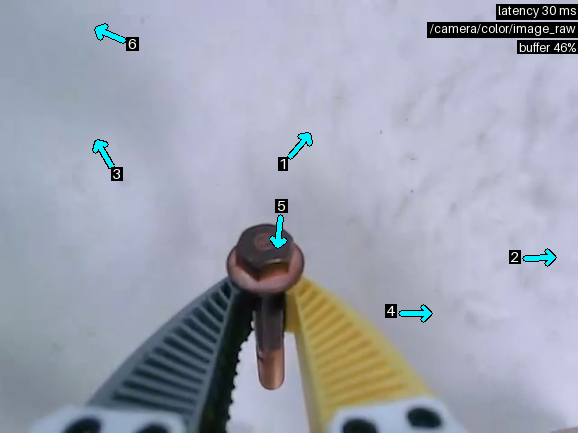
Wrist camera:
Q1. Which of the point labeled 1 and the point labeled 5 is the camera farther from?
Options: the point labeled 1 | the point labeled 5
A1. the point labeled 1

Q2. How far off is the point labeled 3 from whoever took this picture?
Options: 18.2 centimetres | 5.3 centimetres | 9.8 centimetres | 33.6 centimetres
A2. 18.2 centimetres

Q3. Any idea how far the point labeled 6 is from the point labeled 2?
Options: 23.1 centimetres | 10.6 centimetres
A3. 23.1 centimetres

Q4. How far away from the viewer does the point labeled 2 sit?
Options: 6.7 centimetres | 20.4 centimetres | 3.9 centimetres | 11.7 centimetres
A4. 20.4 centimetres

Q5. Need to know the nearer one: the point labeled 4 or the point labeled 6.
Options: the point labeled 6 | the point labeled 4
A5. the point labeled 6

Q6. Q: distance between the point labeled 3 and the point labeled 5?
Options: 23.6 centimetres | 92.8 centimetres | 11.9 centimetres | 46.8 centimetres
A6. 11.9 centimetres

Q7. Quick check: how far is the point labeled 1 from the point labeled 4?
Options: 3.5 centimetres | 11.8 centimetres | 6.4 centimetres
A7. 11.8 centimetres

